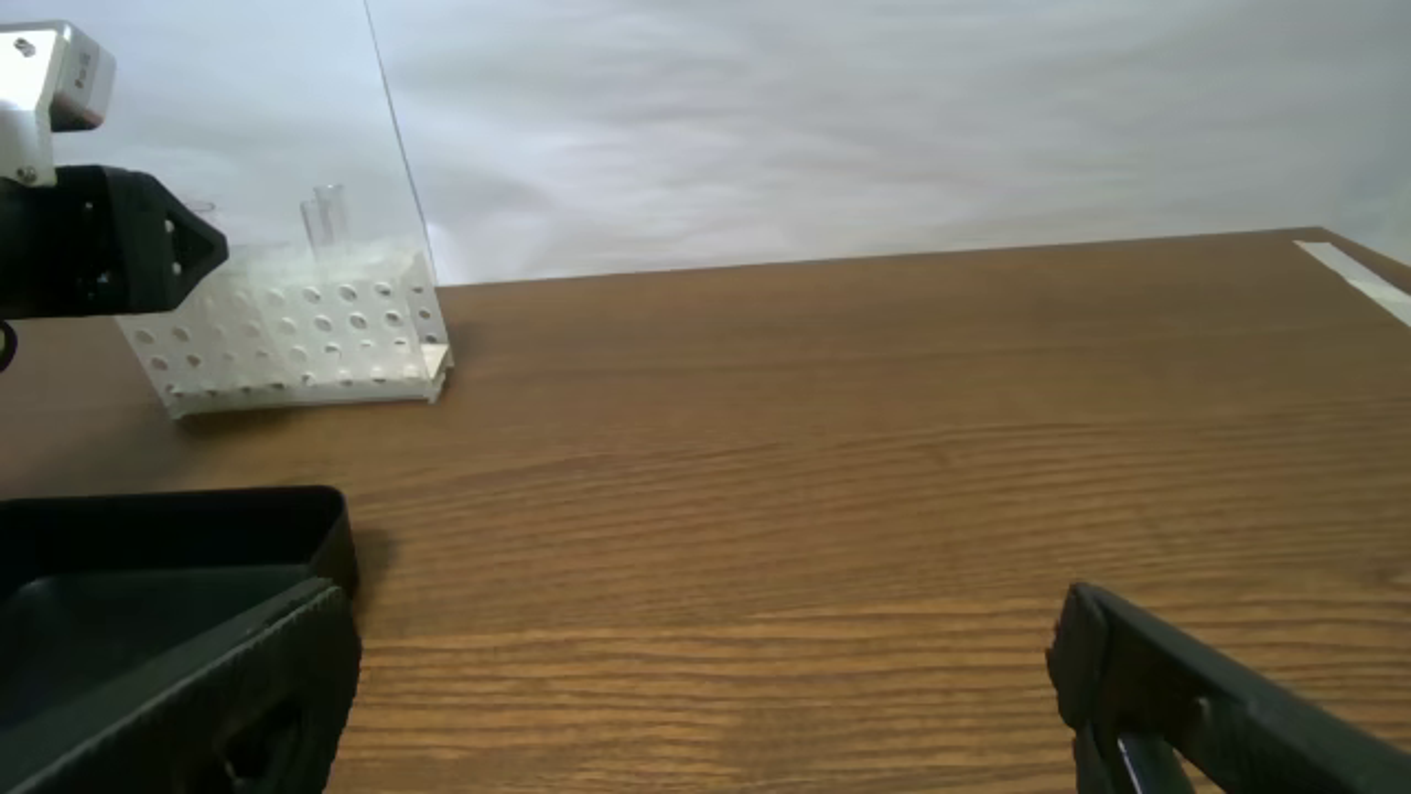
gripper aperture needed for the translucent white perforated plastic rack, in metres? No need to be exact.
0.10 m
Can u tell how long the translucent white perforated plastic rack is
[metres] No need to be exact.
0.19 m
